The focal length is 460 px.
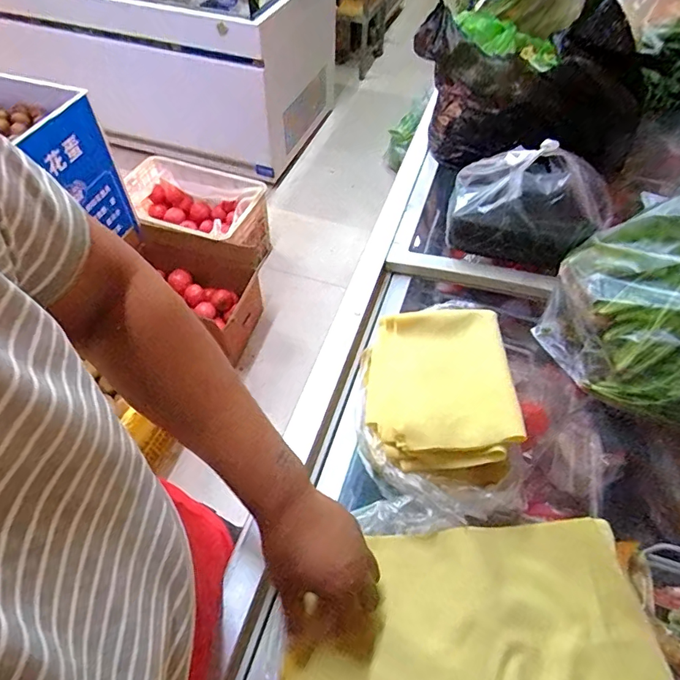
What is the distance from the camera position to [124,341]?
38.3 cm

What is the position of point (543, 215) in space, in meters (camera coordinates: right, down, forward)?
(0.288, -0.176, 0.655)

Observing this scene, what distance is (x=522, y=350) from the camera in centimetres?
76.5

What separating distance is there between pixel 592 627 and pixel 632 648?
0.118 feet

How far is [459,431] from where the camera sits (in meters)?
0.499

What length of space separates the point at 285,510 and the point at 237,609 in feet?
0.452

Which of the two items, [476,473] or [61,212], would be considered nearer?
[61,212]

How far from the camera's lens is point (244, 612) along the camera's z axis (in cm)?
45.7

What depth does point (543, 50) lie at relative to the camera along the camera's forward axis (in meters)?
0.798

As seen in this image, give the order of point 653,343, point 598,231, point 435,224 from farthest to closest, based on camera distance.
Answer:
point 435,224
point 598,231
point 653,343

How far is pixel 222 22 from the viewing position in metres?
1.818

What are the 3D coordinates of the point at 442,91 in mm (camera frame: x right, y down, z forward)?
(196, -473, 884)

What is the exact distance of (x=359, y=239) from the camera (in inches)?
88.56

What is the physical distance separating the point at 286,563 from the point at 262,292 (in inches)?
58.73

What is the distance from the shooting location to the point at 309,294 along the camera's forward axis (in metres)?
1.909

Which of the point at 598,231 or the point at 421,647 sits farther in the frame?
the point at 598,231

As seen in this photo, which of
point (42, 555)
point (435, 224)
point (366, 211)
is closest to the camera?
point (42, 555)

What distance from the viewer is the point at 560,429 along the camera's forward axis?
0.705m

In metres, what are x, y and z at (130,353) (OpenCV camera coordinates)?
(-0.174, 0.011, 0.386)

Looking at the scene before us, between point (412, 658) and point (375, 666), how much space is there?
0.035m

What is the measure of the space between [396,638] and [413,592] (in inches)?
1.68

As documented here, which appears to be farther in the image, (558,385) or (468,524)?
(558,385)

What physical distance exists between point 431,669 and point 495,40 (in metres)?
0.916
